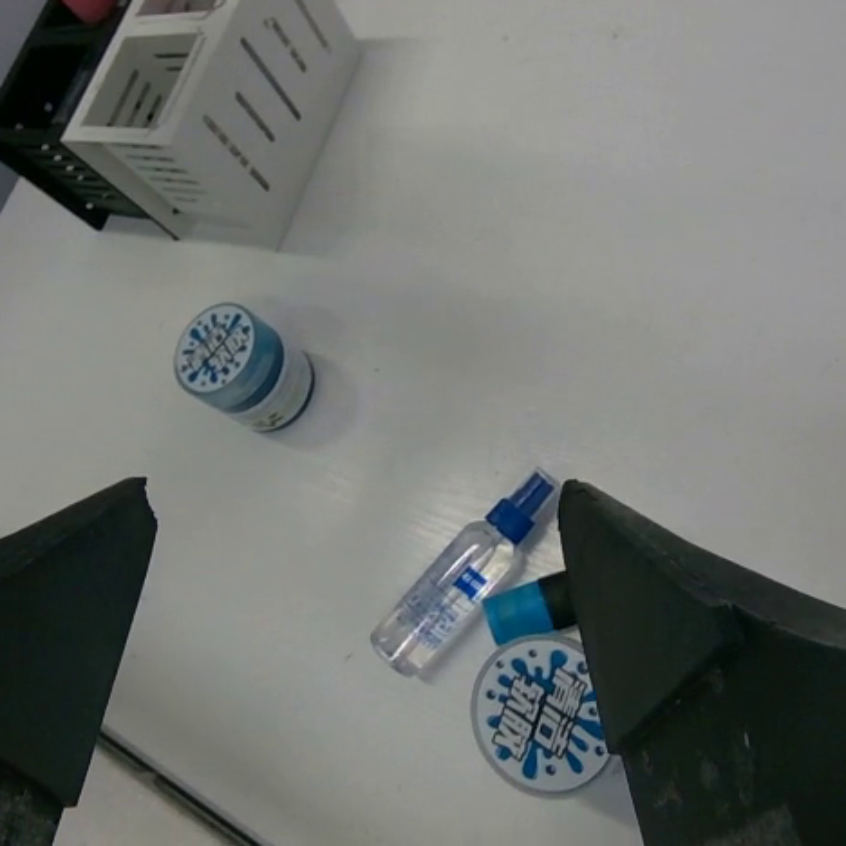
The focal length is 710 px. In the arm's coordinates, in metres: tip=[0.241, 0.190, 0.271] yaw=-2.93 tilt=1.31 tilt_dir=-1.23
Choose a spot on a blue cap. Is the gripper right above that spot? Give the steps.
Blue cap: pixel (512, 516)
Where the gripper would land: (589, 625)
Offset right in the image ≈ -0.029 m
Offset up in the image ≈ 0.054 m
Image right, in the arm's axes = (cos(yaw), sin(yaw)) = (cos(-2.93), sin(-2.93)) = (-0.978, -0.210)
Image up, in the arm's axes = (-sin(yaw), cos(yaw)) = (0.210, -0.978)
Move = offset right * image right + offset up * image up = -0.029 * (-0.978, -0.210) + 0.054 * (0.210, -0.978) = (0.040, -0.047) m
Goal = tip + move = (0.241, 0.190) + (0.040, -0.047) = (0.281, 0.143) m
Length of the move = sqrt(0.040^2 + (-0.047)^2) = 0.062 m
Lined up (within 0.02 m)? 0.062 >= 0.02, so no
